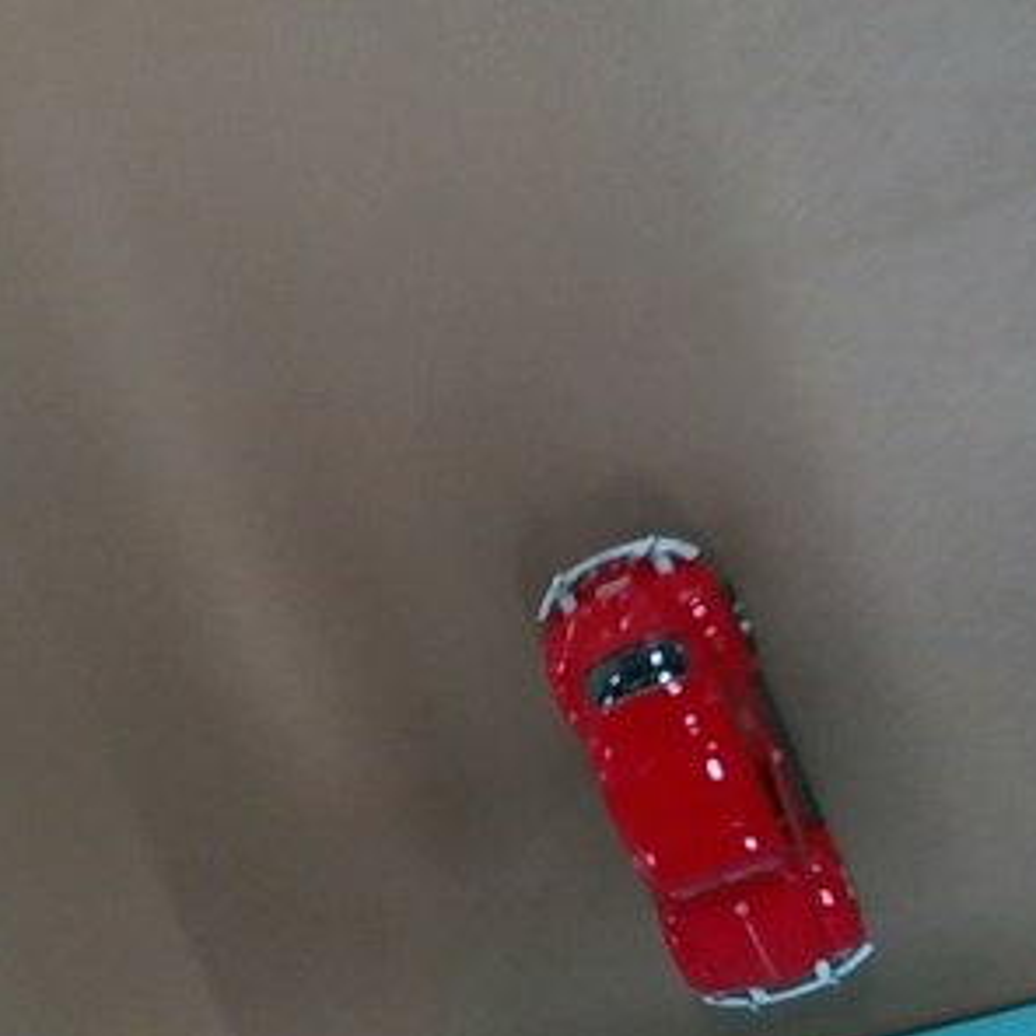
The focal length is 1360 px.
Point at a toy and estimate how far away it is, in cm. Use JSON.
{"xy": [649, 638], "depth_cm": 29.8}
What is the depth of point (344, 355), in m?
0.326
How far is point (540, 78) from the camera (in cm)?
30.4
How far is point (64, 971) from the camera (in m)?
0.377
